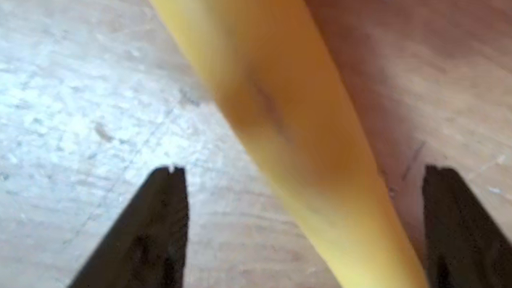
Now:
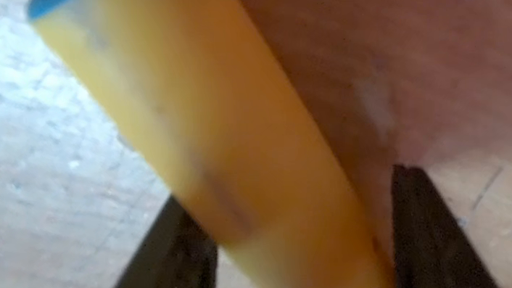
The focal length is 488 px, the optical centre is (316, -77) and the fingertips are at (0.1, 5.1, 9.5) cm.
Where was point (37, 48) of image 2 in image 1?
[25, 53]
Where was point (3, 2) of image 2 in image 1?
out of view
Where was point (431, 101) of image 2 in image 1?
[364, 87]
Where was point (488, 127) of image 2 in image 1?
[411, 107]
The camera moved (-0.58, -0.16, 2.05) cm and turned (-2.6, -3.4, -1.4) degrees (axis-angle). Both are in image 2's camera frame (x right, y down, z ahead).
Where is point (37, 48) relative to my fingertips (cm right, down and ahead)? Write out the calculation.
Match in image 1: (25, 53)
Lens distortion: small
Without the rotation = (25, 53) rotated by (2.6, 3.4, 1.4) degrees = (63, 19)
Disparity in y = 19 - 48 = -29 px
Pixels from centre = 19 - (-77) = 96 px
Depth = (focal length · move down - pixels from centre · move ahead) / disparity = (488 · (-0.16) - 96 · 2.05) / (-29) = (-78.08 - 196.8) / (-29) = -274.88 / (-29) = 9.5 cm
Right of the camera = (x - centre x) · depth / focal length = (37 - 316) · 9.5 / 488 = -5.4 cm
Down from the camera = (y - centre y) · depth / focal length = (48 - (-77)) · 9.5 / 488 = 2.4 cm
Offset = (right, down, depth) - fingertips = (-5.4, 2.4, 9.5) - (0.1, 5.1, 9.5) = (-5.5, -2.7, 0.0) cm
If I closed now, would that point be between the fingertips? no
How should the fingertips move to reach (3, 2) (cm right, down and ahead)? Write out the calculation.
Match in image 1: out of view, so can't triangulate
Estimated depth ≈ 8.9 cm
Right of the camera = (x - centre x) · depth / focal length = (3 - 316) · 8.9 / 488 = -5.7 cm
Down from the camera = (y - centre y) · depth / focal length = (2 - (-77)) · 8.9 / 488 = 1.4 cm
Offset = (right, down, depth) - fingertips = (-5.7, 1.4, 8.9) - (0.1, 5.1, 9.5) = (-5.8, -3.7, -0.6) cm
If I closed now, would that point be between the fingertips? no
